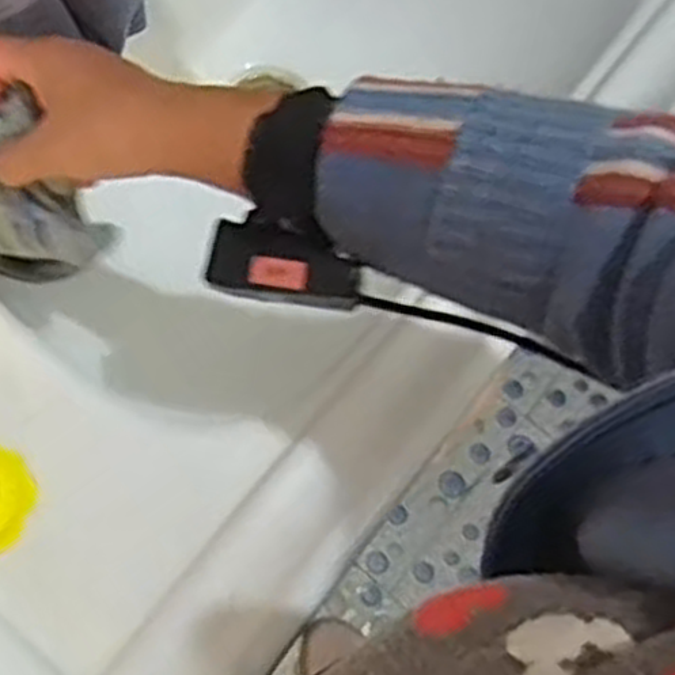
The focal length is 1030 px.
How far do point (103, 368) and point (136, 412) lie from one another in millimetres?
53

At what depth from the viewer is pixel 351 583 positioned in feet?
4.426

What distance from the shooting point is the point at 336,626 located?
130.8 centimetres

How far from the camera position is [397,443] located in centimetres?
58.3

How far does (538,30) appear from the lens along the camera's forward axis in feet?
2.742

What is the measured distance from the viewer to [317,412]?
23.83 inches

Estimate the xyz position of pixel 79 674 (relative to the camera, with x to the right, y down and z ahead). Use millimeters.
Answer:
(-140, 180, 560)

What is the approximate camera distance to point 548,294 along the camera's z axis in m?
0.398

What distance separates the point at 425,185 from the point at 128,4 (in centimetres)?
25.7

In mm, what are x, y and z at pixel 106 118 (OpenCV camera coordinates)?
(-109, -103, 467)

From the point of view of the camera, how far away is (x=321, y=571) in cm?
56.6

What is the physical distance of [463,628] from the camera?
272 mm

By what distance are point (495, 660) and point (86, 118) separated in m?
0.323

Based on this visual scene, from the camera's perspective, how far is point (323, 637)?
130.0 centimetres

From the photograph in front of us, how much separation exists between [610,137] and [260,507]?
11.85 inches

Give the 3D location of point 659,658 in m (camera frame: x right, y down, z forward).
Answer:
(0.061, 0.062, 0.223)

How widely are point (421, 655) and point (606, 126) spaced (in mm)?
212

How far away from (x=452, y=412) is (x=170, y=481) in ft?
0.542
